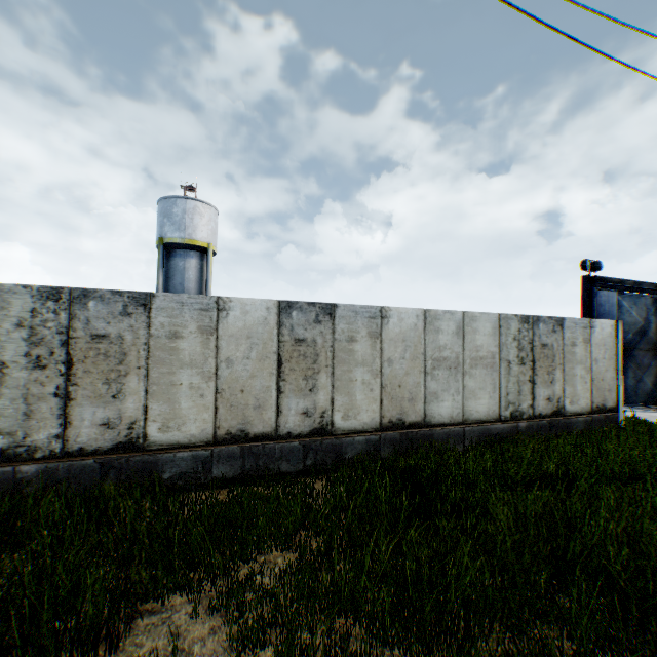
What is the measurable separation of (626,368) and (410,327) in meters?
15.0

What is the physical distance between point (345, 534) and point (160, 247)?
2298cm

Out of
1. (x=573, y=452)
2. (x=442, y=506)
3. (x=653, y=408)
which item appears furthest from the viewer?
(x=653, y=408)

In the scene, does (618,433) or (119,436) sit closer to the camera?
(119,436)

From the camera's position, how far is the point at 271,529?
4863 mm

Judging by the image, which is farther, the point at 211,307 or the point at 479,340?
the point at 479,340

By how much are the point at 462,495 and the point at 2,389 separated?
7.70m

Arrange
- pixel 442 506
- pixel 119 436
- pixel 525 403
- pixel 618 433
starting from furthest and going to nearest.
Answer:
pixel 618 433 → pixel 525 403 → pixel 119 436 → pixel 442 506

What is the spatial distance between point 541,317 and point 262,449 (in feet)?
28.0

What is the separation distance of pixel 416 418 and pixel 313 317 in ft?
11.7

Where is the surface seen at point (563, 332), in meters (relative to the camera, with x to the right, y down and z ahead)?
(7.03, 0.11, 9.85)

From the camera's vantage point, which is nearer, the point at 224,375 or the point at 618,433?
the point at 224,375

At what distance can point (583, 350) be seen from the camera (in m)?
10.1

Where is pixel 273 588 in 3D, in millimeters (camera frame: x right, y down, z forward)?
(-625, 2960, 3736)

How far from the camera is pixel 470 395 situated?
862cm

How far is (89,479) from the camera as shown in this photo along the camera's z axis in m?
5.74

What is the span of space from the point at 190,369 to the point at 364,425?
3.99 metres

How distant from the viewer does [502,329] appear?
9.06m

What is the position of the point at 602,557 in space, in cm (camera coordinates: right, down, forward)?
(326, 273, 391)

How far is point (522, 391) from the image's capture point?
9227 millimetres

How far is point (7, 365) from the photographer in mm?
5438

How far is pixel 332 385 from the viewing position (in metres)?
7.34

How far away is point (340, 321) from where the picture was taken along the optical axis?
24.5 ft
